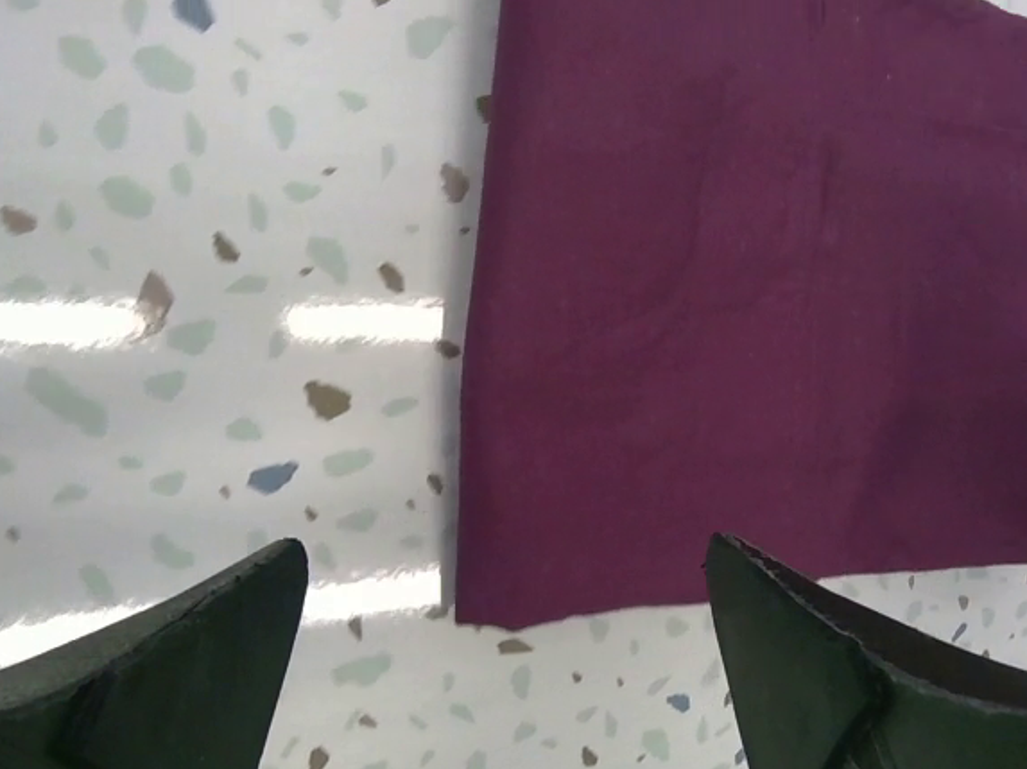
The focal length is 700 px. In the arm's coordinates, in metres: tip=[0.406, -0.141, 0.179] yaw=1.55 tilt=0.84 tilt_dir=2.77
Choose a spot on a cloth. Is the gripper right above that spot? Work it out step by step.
Cloth: at (771, 316)
Spot straight below the gripper: (385, 464)
Offset right in the image ~ 0.202 m
Offset up in the image ~ 0.071 m
Image right, in the arm's axes = (cos(yaw), sin(yaw)) = (cos(1.55), sin(1.55)) = (0.021, 1.000)
Image up, in the arm's axes = (-sin(yaw), cos(yaw)) = (-1.000, 0.021)
Move = offset right * image right + offset up * image up = 0.202 * (0.021, 1.000) + 0.071 * (-1.000, 0.021) = (-0.067, 0.203) m
Target = tip + move = (0.406, -0.141) + (-0.067, 0.203) = (0.339, 0.062) m
Distance to move = sqrt((-0.067)**2 + 0.203**2) = 0.214 m
Lined up (within 0.02 m)? 0.214 >= 0.02, so no
